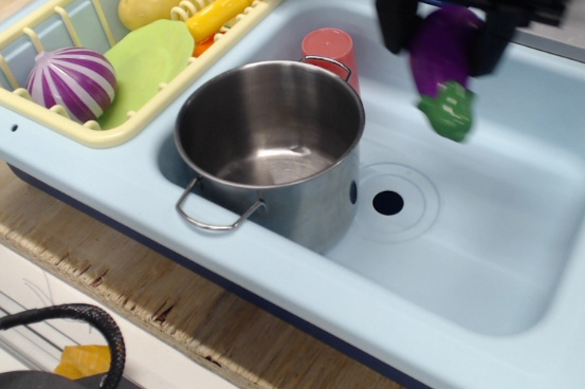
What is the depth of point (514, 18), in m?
0.276
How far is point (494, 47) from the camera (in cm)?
29.5
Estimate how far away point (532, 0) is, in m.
0.281
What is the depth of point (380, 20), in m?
0.311
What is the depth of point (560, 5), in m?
0.279
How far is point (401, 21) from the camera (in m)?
0.308
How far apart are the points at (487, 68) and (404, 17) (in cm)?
4.7
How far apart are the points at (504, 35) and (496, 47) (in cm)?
0.9
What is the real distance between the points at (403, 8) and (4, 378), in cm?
23.7
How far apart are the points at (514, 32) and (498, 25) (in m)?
0.008
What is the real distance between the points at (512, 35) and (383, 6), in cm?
6.1
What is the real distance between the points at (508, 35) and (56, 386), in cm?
24.3
